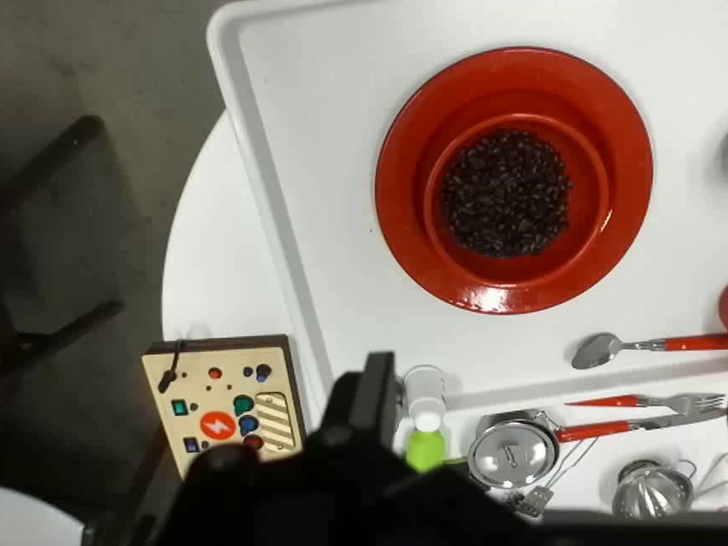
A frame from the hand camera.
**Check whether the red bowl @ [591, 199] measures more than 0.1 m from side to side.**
Yes.

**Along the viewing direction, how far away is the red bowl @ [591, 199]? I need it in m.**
It's roughly 0.578 m from the lens.

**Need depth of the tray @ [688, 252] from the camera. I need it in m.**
It's about 0.644 m away.

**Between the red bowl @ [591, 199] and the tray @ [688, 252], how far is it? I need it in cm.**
14.1 cm

